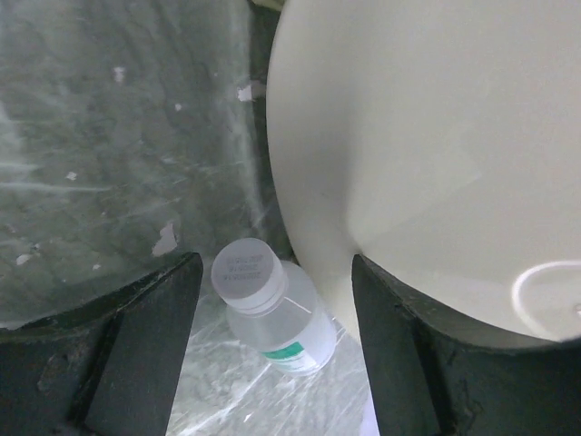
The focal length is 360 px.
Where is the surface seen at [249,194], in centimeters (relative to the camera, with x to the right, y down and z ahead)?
(-2.0, -1.2, 17.2)

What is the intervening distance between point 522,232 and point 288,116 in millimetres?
84

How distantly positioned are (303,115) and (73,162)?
7.5cm

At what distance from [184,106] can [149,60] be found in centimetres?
2.0

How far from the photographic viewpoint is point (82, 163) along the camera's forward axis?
10.6 cm

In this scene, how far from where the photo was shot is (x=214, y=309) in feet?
0.596

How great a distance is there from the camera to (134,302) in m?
0.093

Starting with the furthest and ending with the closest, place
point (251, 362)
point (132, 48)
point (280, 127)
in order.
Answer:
1. point (251, 362)
2. point (280, 127)
3. point (132, 48)

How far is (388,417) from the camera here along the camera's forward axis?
0.335 feet

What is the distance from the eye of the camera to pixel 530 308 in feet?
0.349

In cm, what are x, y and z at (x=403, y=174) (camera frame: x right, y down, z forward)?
(3.6, -1.5, 11.4)

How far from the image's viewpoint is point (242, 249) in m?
0.153

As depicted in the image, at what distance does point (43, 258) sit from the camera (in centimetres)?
10.6

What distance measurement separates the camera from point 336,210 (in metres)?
0.142

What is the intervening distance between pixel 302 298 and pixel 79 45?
0.417ft

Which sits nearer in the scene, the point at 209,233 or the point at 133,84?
the point at 133,84

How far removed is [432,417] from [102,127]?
116mm

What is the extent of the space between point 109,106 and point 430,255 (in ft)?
0.376

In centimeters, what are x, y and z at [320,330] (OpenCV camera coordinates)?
(1.6, 5.8, 18.7)

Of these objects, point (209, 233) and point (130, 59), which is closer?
point (130, 59)

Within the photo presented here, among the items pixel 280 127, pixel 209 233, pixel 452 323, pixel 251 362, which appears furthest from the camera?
pixel 251 362

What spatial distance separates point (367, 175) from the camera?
0.123m

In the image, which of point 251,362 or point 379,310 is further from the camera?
point 251,362
